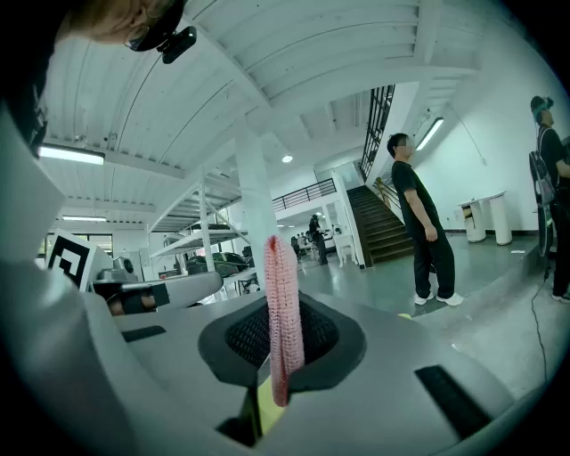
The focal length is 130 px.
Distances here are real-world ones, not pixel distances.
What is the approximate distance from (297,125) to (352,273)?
506.1 centimetres

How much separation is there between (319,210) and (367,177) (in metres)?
2.554

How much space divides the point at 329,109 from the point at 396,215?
4.079m

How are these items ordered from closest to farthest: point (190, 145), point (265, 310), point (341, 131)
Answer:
point (265, 310) < point (190, 145) < point (341, 131)

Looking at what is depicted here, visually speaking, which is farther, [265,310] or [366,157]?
[366,157]

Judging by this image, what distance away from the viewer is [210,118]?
1.267 metres

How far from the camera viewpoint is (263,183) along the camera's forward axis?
4.518ft

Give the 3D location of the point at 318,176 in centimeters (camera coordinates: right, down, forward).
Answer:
(149.5, -230.0, 608.7)

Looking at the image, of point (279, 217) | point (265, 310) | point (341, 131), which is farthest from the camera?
point (279, 217)

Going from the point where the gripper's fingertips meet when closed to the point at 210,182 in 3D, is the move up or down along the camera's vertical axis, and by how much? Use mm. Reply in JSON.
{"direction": "up", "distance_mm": 427}

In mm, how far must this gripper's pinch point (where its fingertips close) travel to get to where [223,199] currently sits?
1588

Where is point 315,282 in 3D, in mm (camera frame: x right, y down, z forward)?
(559, 1103, 2460)

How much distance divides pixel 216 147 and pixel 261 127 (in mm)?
683

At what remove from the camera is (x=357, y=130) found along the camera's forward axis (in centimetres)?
463.6

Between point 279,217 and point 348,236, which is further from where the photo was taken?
point 279,217

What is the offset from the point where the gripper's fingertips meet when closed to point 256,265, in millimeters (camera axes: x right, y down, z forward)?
(-272, 327, 1122)

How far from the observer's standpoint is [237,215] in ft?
18.779

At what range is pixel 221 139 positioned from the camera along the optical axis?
5.151 feet

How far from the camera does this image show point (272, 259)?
0.295ft

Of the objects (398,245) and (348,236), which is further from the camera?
(348,236)

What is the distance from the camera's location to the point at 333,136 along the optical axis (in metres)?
5.130

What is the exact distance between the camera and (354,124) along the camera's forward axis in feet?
14.855

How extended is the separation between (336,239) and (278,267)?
11.034 ft

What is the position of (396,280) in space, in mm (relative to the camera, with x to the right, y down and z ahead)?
(1508, 761, 1478)

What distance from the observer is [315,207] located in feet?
20.059

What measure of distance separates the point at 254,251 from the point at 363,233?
2205 millimetres

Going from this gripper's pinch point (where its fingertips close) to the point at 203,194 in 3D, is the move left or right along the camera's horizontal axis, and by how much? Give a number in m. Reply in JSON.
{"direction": "left", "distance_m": 0.650}
